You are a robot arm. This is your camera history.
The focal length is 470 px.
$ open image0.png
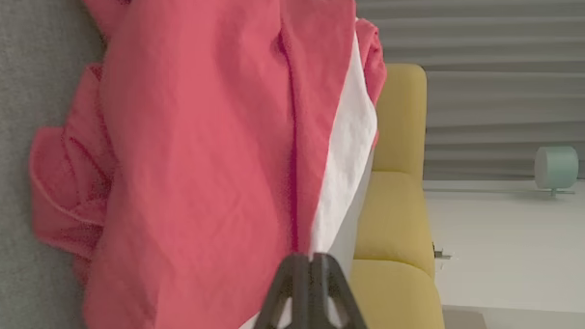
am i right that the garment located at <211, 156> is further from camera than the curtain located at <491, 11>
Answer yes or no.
no
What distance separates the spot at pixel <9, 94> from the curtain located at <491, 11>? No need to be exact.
375 centimetres
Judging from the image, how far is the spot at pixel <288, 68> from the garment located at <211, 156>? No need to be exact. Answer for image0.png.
6 centimetres
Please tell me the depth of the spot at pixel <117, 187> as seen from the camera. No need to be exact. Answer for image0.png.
14 centimetres
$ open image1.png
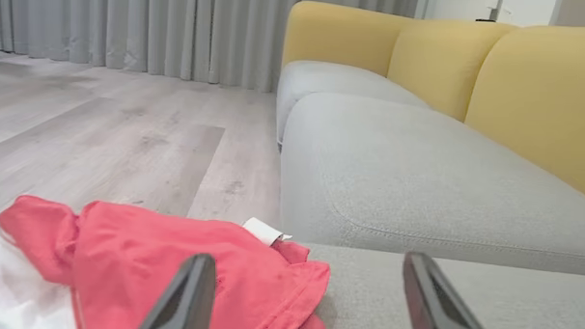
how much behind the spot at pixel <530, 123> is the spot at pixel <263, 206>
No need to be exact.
24 centimetres
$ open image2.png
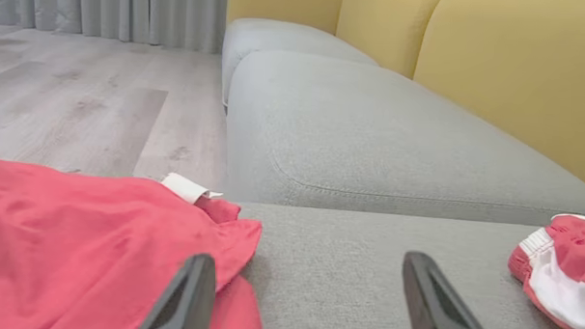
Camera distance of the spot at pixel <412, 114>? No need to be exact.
90 centimetres
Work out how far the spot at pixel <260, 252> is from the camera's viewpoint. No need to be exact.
33 centimetres
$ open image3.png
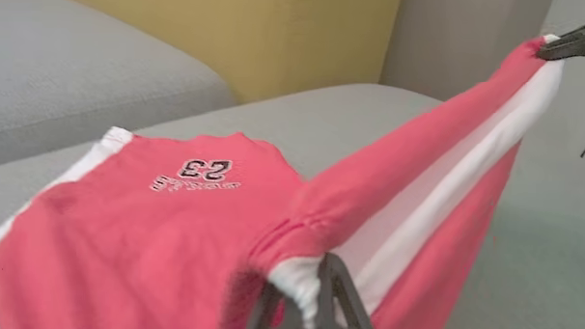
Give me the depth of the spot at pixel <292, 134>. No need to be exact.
47 centimetres
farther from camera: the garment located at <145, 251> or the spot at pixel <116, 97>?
the spot at pixel <116, 97>
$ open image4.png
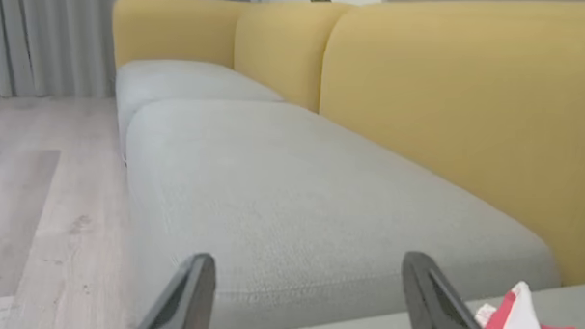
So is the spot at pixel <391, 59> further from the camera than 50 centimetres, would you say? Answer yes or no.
yes
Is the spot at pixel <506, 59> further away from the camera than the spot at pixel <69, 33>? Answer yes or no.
no
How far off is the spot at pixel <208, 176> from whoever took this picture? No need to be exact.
77 centimetres
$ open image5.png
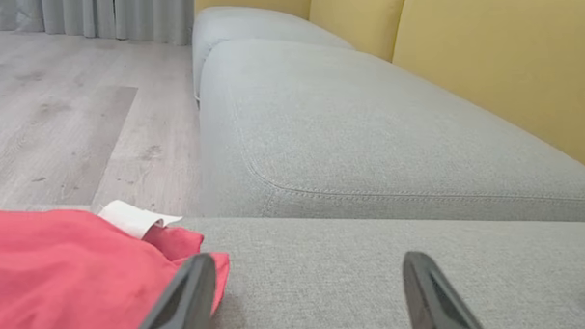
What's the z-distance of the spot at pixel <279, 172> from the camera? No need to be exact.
56 centimetres
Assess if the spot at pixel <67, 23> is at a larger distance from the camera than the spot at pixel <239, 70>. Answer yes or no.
yes
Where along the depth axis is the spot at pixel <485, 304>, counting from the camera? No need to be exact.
27 centimetres
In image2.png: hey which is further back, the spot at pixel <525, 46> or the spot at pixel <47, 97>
the spot at pixel <47, 97>
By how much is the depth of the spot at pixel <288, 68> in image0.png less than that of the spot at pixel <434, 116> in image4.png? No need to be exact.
82 centimetres
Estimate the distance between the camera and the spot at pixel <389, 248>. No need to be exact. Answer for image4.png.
58 centimetres
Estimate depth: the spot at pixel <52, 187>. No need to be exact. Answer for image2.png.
29 centimetres
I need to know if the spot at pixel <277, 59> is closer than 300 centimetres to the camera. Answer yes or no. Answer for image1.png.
no
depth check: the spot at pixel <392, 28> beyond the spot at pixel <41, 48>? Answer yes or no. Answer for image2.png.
no
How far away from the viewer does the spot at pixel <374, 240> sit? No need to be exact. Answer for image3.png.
13 centimetres
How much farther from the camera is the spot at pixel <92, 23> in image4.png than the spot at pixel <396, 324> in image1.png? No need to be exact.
299 centimetres
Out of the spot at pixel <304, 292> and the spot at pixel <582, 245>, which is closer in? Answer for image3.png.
the spot at pixel <304, 292>
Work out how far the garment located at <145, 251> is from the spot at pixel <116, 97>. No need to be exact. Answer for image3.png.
39 centimetres
